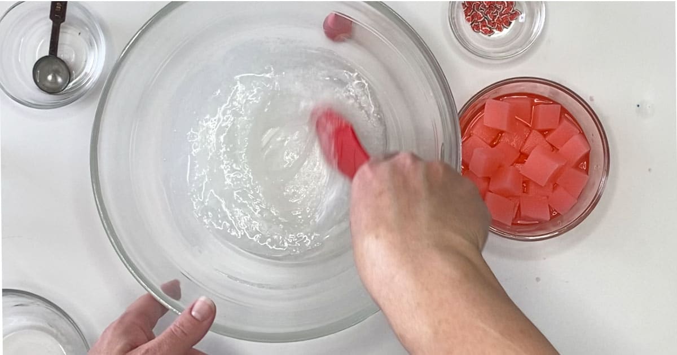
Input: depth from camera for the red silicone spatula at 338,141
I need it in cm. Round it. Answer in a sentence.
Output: Its depth is about 57 cm.
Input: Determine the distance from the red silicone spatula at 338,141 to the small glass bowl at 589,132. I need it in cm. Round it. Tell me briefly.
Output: Roughly 18 cm in a straight line.
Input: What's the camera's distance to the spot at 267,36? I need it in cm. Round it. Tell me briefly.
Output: Approximately 59 cm.
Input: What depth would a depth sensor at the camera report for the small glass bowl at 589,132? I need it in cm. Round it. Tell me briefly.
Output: Looks like 59 cm.
